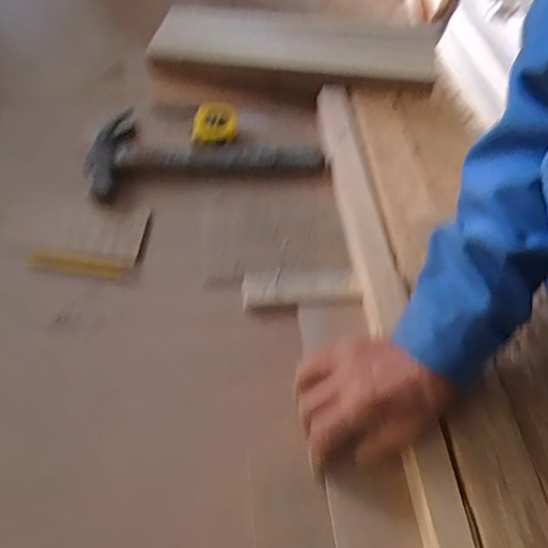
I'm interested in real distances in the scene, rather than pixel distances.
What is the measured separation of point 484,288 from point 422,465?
0.517ft

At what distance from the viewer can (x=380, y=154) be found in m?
0.59

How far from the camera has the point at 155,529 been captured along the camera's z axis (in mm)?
394

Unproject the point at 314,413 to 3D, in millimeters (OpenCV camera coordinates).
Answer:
(35, 120, 402)

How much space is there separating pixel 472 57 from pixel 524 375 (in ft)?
3.47

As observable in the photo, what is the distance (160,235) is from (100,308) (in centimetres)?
10.3

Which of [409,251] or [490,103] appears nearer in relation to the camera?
[409,251]

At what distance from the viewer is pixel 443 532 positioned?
14.98 inches

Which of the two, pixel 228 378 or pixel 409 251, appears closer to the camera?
pixel 228 378

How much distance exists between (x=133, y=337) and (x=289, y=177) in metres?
0.28

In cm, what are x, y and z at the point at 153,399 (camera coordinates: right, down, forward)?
(-11.6, 12.2, 45.3)

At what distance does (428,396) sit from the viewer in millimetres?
390

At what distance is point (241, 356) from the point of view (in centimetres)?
48.1

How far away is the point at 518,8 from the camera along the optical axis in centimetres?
136.3

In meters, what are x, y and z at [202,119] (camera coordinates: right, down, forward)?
(-0.091, -0.198, 0.602)

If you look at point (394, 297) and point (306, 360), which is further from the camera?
point (394, 297)

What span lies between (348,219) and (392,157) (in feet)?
0.35

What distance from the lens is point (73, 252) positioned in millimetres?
499

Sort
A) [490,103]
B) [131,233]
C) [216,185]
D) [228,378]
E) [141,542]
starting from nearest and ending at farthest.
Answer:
[141,542], [228,378], [131,233], [216,185], [490,103]

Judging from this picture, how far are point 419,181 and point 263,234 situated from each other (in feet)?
0.67

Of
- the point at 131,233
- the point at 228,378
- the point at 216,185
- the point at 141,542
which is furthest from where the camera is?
the point at 216,185

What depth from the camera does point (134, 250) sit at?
0.53 meters

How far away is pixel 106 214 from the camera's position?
50.9 cm
